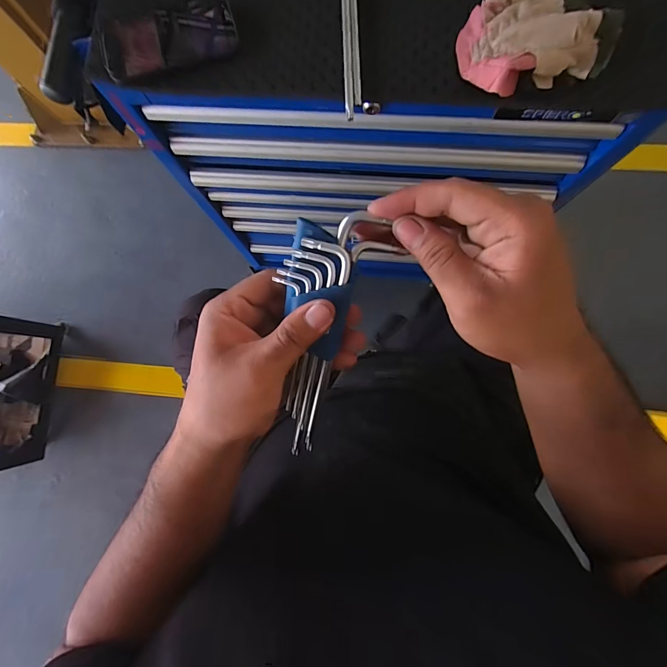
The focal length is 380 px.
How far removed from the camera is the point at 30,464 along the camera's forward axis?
1313mm

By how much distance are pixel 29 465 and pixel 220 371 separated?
1.545 meters

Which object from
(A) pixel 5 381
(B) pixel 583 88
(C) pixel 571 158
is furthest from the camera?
(A) pixel 5 381

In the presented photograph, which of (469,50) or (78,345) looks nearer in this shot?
(469,50)

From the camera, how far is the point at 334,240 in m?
0.229

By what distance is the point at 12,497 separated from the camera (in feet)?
4.580

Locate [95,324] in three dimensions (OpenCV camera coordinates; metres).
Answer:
(-1.005, -0.041, 1.575)

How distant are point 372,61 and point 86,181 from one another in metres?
1.567

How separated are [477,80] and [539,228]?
1.010ft

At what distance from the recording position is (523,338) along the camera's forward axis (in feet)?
0.668

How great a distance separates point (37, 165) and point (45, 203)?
0.601 ft

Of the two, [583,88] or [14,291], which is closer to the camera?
[583,88]

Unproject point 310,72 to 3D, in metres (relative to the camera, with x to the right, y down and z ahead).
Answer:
(-0.027, -0.301, 0.422)

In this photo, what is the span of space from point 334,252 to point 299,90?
12.12 inches

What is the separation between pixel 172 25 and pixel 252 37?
0.303ft

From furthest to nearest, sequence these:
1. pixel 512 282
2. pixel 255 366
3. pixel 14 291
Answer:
1. pixel 14 291
2. pixel 255 366
3. pixel 512 282

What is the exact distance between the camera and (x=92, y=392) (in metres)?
1.419

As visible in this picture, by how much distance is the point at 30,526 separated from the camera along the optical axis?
145.1 centimetres

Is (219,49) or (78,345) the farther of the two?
(78,345)

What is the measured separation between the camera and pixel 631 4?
0.403 m

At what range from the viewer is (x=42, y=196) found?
1534 mm

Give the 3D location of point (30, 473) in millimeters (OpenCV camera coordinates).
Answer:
(-1076, 494, 1349)

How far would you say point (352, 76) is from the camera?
41.1 cm
